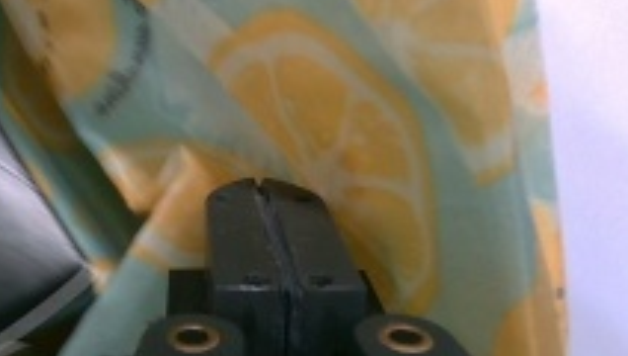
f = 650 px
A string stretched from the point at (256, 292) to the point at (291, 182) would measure 3.0 centimetres.
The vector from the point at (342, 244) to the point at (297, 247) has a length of 0.6 centimetres.
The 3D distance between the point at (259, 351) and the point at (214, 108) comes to 4.2 centimetres.
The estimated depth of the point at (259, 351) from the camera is 7.8 centimetres.
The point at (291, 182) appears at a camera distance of 10.5 centimetres.
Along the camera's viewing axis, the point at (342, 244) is 8.8 centimetres out.
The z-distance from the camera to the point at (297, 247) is 8.7 centimetres.
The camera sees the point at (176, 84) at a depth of 10.7 centimetres.
